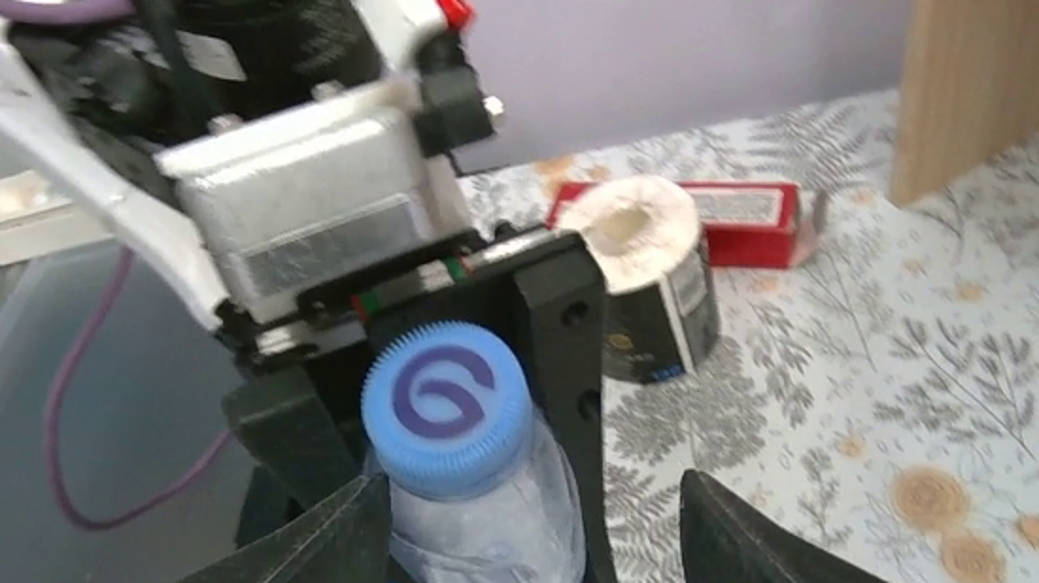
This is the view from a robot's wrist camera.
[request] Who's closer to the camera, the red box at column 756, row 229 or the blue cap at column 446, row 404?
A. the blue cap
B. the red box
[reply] A
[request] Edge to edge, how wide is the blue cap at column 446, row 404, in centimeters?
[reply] 3.1 cm
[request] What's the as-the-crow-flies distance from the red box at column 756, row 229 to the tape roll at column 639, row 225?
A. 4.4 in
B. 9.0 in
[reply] A
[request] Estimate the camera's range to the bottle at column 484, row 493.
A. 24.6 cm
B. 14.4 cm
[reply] B
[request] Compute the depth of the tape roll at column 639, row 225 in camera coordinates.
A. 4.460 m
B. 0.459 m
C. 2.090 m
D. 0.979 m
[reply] B
